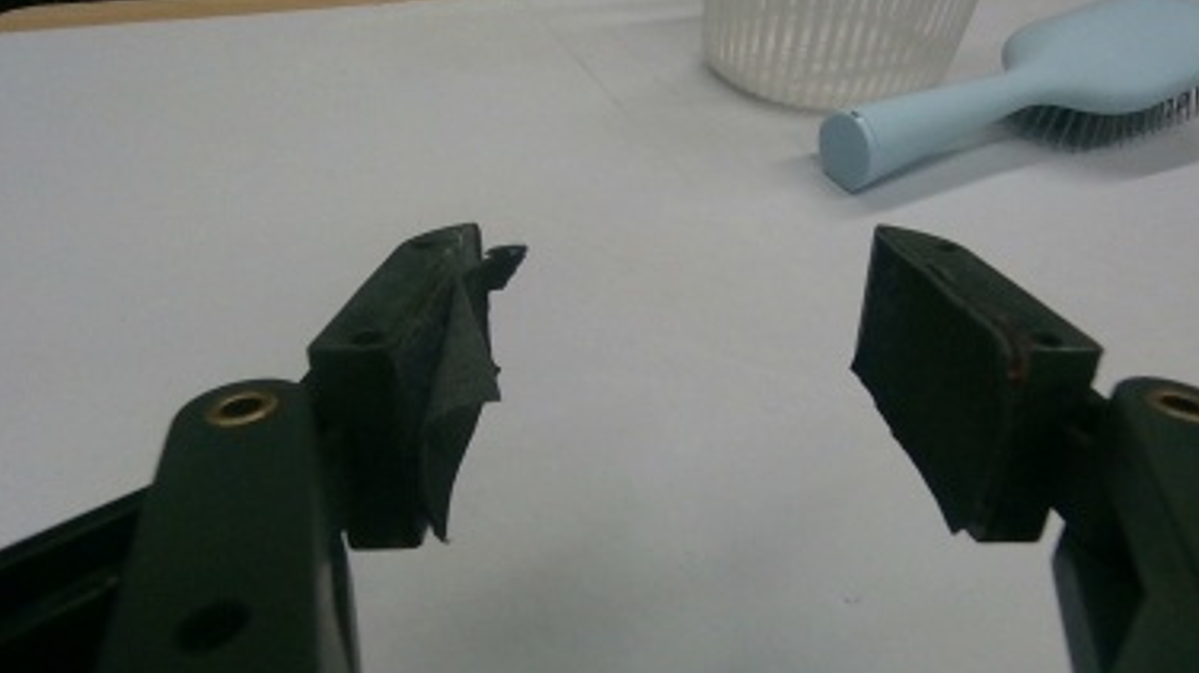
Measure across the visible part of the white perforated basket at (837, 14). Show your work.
Physical span ≈ 11.7 cm
Edges: (706, 23), (967, 23)
Span in the image = 967 - 706 = 261 px
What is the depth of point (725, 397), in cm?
19.2
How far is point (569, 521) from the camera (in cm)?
16.1
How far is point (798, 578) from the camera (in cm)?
15.5
